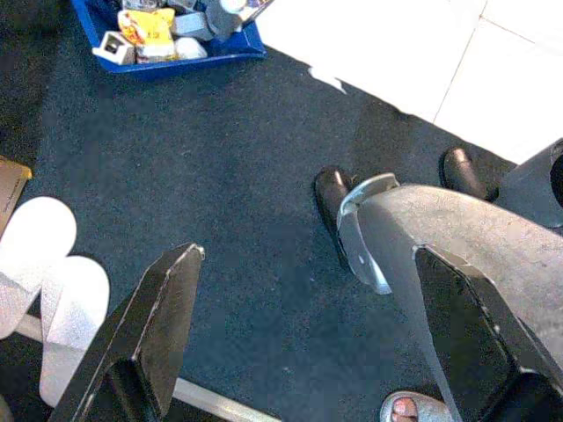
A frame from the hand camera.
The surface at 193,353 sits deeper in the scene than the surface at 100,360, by 56.8 cm.
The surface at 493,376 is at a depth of 7.2 cm.
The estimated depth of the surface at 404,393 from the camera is 66.8 cm.
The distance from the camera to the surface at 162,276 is 8.3 cm.
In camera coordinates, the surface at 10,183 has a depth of 57.9 cm.
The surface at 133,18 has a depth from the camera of 53.0 cm.
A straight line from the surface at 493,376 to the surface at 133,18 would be 61.6 cm long.
